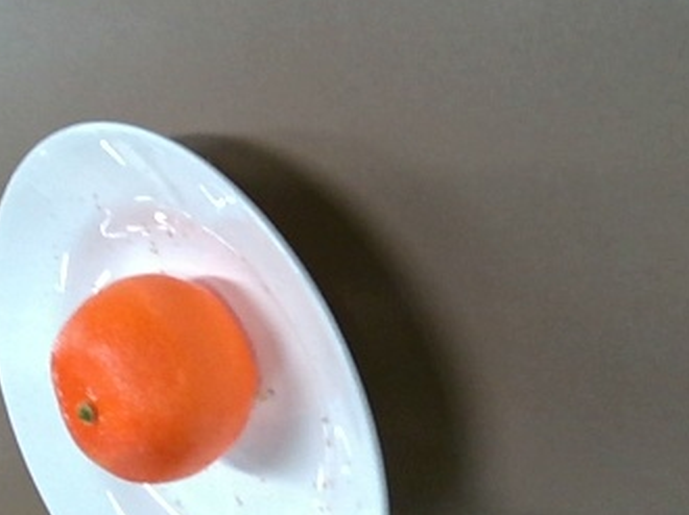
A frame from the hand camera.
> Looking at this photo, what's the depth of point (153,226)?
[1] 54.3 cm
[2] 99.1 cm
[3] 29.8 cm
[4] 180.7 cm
3
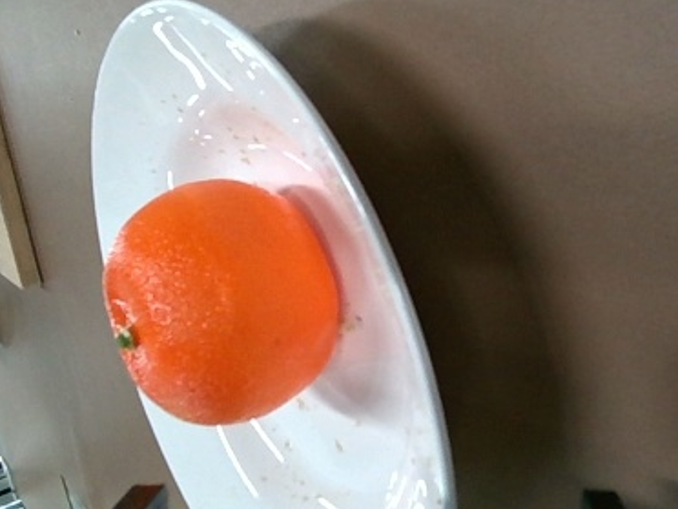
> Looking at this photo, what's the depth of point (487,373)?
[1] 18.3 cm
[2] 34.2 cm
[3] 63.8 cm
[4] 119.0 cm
1
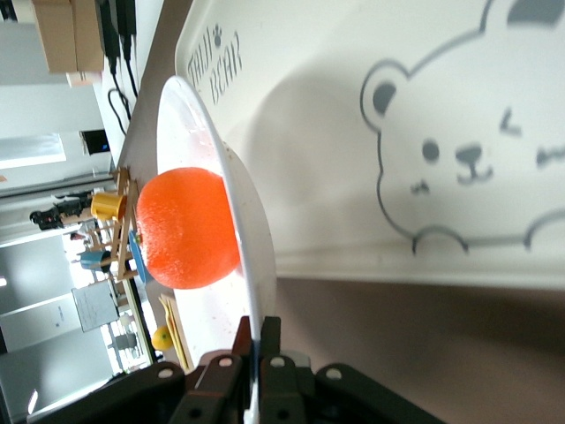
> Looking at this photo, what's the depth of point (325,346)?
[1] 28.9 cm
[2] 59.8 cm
1
